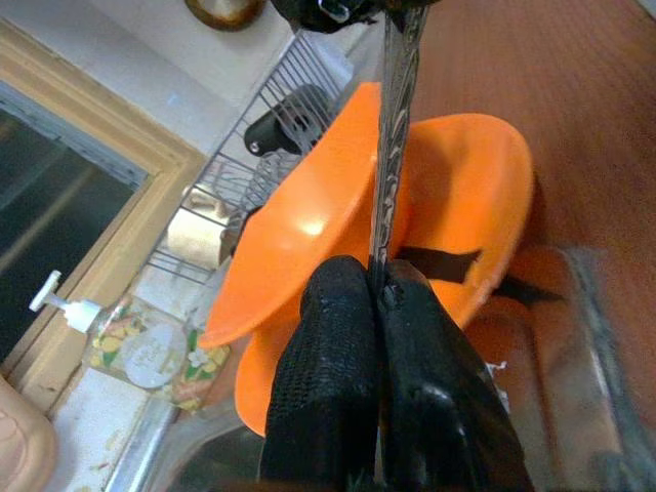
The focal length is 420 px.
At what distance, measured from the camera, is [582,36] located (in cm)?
22.9

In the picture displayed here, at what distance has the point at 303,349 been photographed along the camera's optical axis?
0.210 ft

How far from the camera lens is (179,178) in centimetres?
68.9

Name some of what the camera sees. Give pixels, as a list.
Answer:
- thin patterned metal utensil handle [395,133]

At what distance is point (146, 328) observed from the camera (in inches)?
15.68

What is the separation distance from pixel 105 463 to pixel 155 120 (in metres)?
0.524

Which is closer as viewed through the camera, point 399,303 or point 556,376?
point 399,303

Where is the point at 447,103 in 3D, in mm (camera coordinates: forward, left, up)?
(326, -92, 113)

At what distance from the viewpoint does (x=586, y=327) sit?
0.136 metres

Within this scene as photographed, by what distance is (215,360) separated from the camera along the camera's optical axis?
0.423 m

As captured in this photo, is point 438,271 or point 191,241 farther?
point 191,241

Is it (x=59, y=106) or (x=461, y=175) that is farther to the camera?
(x=59, y=106)

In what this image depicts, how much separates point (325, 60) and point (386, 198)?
21.35 inches

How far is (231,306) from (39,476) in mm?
303

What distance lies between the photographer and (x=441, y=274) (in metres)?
0.193

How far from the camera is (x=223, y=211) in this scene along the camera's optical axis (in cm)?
51.0

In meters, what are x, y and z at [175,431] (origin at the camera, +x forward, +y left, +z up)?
(0.418, 0.158, -0.188)

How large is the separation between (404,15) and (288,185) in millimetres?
283
